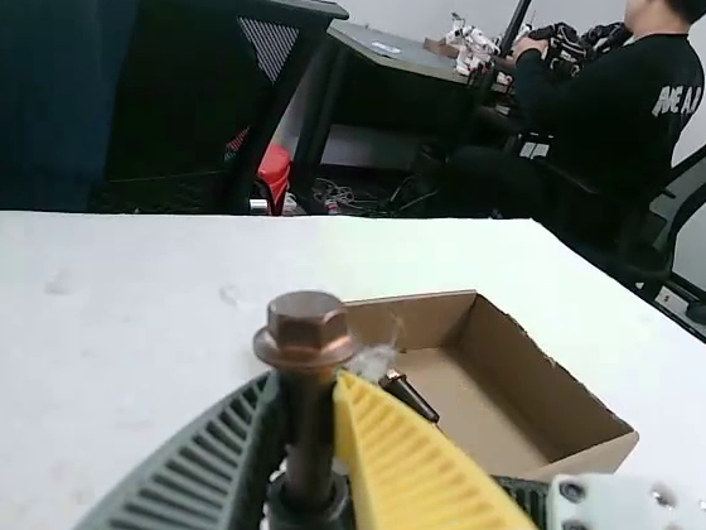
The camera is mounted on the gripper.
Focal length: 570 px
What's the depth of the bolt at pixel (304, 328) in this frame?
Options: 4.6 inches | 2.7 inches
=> 4.6 inches
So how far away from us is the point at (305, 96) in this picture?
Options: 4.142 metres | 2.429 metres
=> 2.429 metres
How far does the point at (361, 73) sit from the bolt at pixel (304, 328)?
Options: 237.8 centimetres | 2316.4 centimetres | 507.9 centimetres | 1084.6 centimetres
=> 237.8 centimetres
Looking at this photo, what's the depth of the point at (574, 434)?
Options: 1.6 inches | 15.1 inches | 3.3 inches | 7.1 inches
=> 15.1 inches
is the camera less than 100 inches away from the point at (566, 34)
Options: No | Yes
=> Yes
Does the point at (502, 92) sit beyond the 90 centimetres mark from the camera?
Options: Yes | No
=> Yes
